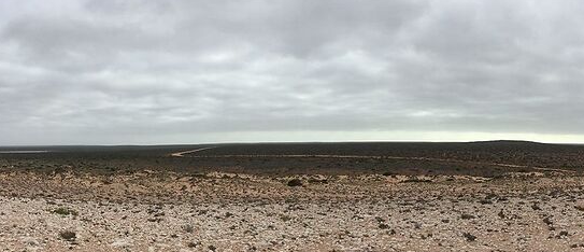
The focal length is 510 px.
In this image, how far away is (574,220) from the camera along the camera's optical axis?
19.2m

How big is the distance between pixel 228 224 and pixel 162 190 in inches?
868

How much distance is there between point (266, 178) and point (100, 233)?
35.6 metres

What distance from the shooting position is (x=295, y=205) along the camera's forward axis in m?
28.9

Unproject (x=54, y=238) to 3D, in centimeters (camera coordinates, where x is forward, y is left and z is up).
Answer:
(1519, 692, -328)

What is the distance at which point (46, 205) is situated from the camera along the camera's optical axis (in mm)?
25313

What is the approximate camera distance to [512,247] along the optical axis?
15186 mm

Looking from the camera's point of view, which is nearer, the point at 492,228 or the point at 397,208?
the point at 492,228

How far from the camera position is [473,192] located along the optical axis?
1419 inches

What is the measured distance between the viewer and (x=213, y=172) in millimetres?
59421

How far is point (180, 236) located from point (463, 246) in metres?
9.01

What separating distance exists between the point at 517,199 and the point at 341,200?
402 inches

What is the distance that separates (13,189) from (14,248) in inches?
1125

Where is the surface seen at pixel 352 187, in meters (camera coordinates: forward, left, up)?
(42.05, -4.97, -5.10)

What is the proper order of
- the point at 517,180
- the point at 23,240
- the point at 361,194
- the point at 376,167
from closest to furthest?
1. the point at 23,240
2. the point at 361,194
3. the point at 517,180
4. the point at 376,167

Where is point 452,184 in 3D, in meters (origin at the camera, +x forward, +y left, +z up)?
(43.40, -13.73, -5.03)

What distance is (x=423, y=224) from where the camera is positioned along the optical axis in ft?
63.8

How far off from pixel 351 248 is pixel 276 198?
1887 centimetres

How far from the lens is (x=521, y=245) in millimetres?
15376

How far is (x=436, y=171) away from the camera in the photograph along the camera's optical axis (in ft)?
194

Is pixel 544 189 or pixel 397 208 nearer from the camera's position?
pixel 397 208

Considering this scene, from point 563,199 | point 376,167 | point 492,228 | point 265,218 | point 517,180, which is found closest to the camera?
point 492,228

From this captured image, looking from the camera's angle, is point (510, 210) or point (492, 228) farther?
point (510, 210)
